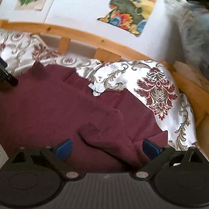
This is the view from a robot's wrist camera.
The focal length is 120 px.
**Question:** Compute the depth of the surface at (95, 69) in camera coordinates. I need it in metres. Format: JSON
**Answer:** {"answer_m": 0.425}

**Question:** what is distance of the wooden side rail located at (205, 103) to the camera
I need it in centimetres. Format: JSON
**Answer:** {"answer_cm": 27.7}

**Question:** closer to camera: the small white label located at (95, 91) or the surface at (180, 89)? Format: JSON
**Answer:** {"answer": "small white label located at (95, 91)"}

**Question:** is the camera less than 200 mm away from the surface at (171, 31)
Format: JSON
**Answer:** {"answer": false}

